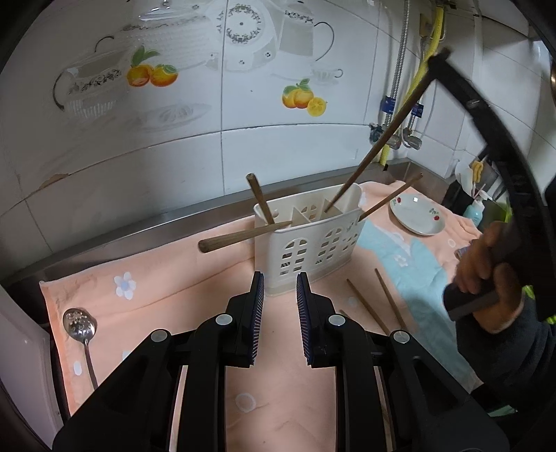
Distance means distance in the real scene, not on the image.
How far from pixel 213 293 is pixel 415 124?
29.45 inches

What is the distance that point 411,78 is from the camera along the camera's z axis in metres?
0.412

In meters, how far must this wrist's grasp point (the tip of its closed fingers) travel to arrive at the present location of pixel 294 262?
0.171

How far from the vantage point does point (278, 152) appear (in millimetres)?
355

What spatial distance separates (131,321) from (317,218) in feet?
1.172

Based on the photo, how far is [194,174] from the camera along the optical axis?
292 mm

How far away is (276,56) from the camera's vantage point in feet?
0.798

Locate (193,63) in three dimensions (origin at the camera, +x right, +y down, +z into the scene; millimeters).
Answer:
(-107, -200, 194)

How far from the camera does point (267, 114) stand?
29.9cm

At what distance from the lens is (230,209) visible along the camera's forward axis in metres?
0.331

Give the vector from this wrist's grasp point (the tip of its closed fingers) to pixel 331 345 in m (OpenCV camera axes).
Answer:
(0.019, 0.010, -0.062)

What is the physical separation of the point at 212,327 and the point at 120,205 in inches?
10.78

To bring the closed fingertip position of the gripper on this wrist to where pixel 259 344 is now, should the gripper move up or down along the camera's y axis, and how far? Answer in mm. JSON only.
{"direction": "down", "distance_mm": 131}

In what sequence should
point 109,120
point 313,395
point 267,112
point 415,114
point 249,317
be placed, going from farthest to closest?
point 415,114 > point 267,112 > point 313,395 > point 109,120 > point 249,317

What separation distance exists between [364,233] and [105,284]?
53.0cm

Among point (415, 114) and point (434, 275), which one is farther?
point (415, 114)

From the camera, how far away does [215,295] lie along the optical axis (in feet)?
1.053

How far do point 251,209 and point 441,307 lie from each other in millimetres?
419

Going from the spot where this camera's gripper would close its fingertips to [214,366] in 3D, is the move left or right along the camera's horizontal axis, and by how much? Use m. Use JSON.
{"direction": "left", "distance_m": 0.020}

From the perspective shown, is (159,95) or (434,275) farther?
(434,275)

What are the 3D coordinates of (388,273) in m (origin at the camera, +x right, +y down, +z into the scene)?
(0.219, 0.098, 0.385)

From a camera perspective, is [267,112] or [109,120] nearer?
[109,120]

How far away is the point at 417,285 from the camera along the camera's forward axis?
36.0cm

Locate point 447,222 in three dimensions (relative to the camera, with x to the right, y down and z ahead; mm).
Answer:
(495, -8, 489)

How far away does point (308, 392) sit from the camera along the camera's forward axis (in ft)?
0.699

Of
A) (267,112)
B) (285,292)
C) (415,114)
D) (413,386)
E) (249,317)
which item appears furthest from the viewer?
(415,114)

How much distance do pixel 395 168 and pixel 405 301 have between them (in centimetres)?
42.7
